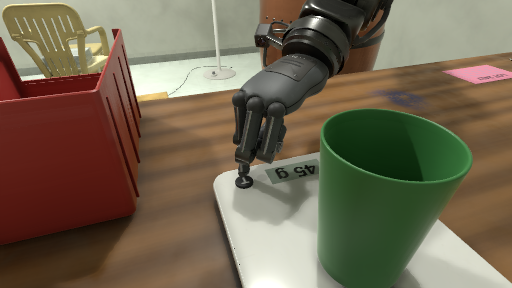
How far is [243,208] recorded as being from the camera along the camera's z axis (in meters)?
0.246

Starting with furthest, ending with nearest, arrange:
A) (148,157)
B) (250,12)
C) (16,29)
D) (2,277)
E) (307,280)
(250,12)
(16,29)
(148,157)
(2,277)
(307,280)

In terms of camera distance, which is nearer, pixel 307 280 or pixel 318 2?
pixel 307 280

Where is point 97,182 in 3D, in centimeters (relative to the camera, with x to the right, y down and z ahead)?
(-13.1, 3.2, 23.3)

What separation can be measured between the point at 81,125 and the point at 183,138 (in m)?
0.178

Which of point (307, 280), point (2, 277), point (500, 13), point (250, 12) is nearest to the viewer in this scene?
point (307, 280)

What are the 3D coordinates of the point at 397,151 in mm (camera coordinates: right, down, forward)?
(93, 5, 186)

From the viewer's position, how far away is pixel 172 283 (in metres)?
0.208

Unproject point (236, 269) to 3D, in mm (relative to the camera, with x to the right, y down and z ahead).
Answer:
(-15, 97, 217)

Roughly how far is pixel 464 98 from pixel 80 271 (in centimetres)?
58.0

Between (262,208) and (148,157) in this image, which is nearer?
(262,208)

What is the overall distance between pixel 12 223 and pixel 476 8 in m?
1.915

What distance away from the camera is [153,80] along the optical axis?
106.81 inches

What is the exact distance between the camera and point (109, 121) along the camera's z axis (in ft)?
0.704

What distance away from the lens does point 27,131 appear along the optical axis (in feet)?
0.638

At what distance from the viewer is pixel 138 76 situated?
2.814 meters

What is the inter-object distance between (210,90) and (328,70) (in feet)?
7.559

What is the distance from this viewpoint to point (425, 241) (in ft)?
0.704

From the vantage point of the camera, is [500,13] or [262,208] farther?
[500,13]

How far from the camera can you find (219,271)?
215 mm

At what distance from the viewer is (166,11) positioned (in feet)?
9.745

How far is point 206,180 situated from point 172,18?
316.4 cm

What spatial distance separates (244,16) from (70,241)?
3.380m
